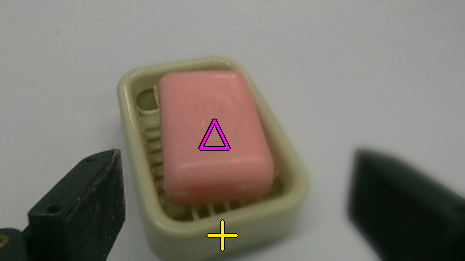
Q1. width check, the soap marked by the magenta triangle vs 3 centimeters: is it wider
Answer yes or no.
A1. Yes.

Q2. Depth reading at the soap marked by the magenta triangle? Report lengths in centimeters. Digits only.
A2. 16.1

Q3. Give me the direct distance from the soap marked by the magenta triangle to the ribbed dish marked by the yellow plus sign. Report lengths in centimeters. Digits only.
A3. 4.9

